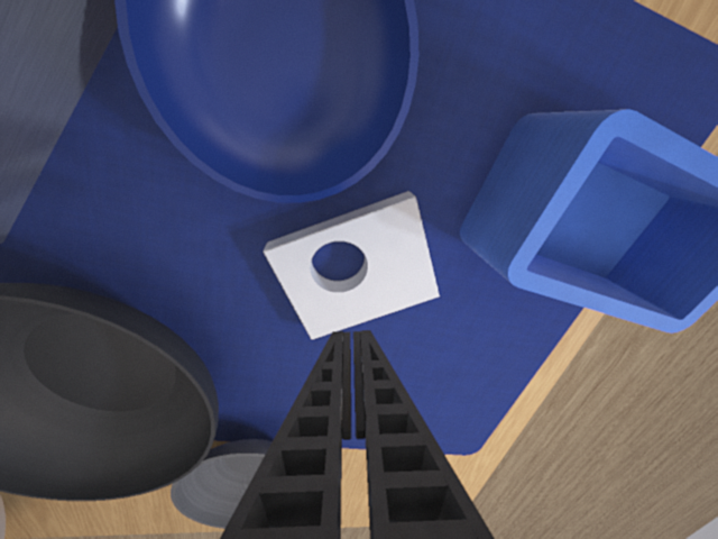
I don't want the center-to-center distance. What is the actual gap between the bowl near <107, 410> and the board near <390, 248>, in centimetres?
5.3 centimetres
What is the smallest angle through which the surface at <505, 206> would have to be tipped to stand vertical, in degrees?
0 deg
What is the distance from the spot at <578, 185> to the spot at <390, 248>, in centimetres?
7.8 centimetres
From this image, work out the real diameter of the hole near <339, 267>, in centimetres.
3.0 centimetres
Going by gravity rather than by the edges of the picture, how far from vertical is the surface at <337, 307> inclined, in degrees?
90 deg
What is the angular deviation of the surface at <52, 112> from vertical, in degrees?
0 deg
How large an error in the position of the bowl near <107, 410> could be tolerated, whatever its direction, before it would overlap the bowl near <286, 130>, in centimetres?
7.2 centimetres
